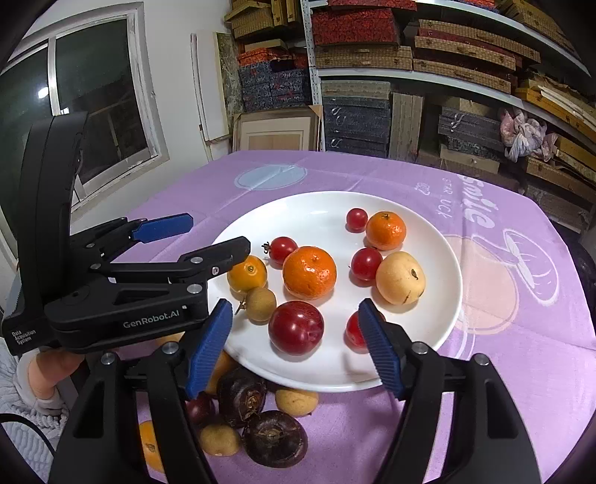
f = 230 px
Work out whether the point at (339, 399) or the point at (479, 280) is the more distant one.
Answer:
The point at (479, 280)
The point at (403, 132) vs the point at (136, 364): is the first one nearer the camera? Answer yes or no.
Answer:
No
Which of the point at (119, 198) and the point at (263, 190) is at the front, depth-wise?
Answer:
The point at (263, 190)
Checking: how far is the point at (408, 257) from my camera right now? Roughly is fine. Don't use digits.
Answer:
Eighteen centimetres
